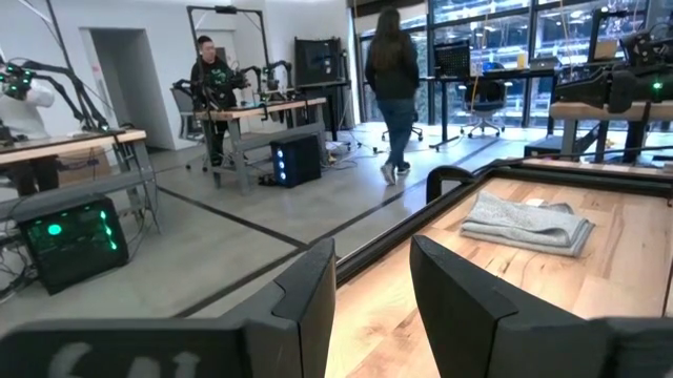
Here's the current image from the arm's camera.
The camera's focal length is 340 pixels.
### Which object, the surface at <247, 205> or the surface at <271, 81>, has more distance to the camera?
1. the surface at <271, 81> 2. the surface at <247, 205>
1

### Please report the distance between the lens and the surface at <40, 266>.
1. 341 cm 2. 564 cm 3. 934 cm 4. 206 cm
4

### the depth at the surface at <463, 281>?
1. 11 cm 2. 5 cm 3. 7 cm
3

### How far off is the surface at <167, 53> from whoever took this picture?
1. 554 cm 2. 126 cm 3. 265 cm
1

